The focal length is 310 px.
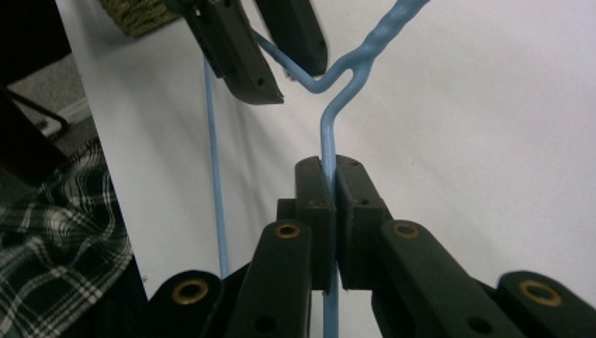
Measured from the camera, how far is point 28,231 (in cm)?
27.8

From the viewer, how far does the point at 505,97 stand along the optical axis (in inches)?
8.22

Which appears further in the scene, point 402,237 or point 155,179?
point 155,179

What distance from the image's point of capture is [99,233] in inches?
11.20

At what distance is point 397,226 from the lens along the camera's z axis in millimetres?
74

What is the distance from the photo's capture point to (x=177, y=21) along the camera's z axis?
0.931ft

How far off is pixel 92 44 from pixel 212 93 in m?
0.145

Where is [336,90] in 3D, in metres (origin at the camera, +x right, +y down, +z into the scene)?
(0.029, -0.058, 0.230)

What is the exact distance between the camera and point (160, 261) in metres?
0.195

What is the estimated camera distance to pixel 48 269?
225mm

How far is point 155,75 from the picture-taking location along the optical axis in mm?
261

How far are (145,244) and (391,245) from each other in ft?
0.602

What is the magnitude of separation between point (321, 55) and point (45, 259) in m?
0.260

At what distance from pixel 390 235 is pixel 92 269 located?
249mm

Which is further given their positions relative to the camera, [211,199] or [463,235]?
[211,199]

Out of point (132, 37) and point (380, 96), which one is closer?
point (380, 96)

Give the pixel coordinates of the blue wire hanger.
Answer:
(328, 133)

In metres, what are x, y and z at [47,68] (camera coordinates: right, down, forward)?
(-1.039, -0.416, 1.258)
